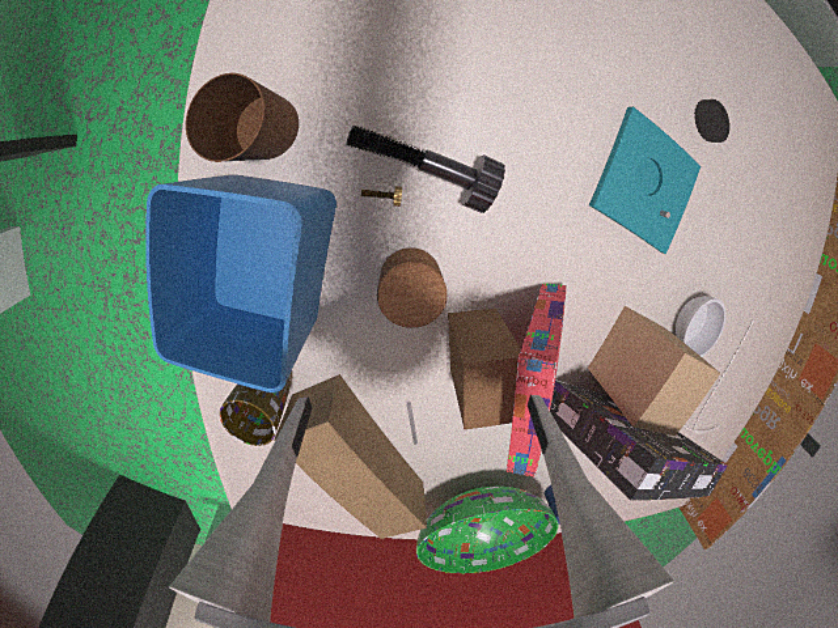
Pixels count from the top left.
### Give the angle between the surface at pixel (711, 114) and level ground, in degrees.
1°

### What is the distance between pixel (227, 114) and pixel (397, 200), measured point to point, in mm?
139 millimetres

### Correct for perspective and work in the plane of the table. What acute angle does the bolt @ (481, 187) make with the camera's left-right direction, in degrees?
21°

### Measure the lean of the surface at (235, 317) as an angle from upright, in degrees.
0°

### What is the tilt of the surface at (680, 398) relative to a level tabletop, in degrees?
0°

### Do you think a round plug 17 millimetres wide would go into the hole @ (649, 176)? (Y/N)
Y

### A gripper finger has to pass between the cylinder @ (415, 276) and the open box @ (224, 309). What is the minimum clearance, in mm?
43 millimetres

